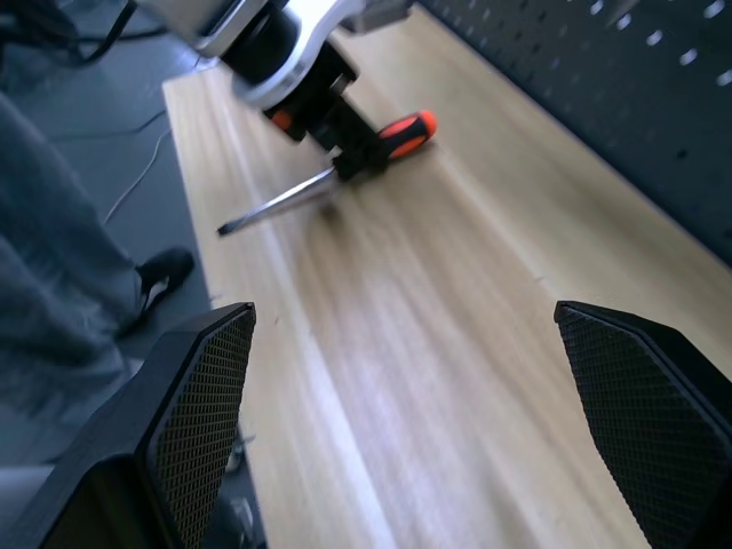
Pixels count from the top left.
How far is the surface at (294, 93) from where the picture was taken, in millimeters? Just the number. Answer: 287
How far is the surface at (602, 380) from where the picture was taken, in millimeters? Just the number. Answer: 86
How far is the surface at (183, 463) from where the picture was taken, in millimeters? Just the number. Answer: 65
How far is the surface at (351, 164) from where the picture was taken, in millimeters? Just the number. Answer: 337
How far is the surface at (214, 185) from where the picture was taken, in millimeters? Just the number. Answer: 392
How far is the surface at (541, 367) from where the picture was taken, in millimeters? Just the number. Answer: 269
